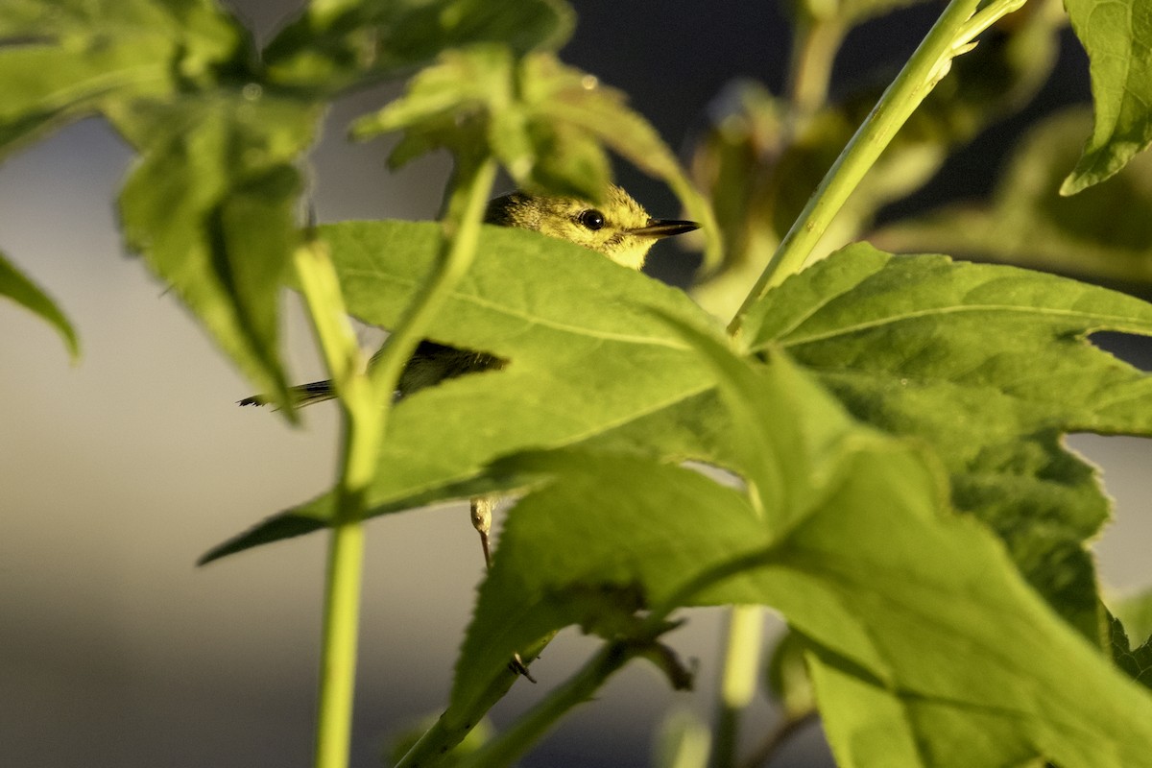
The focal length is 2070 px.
### How broad is the green leaf near (542, 378)? Tell me briefly.
The span of the green leaf near (542, 378) from edge to edge is 36mm.

### Actual length of the green leaf near (542, 378), please. Tell me briefly.
The longest measurement of the green leaf near (542, 378) is around 78mm.

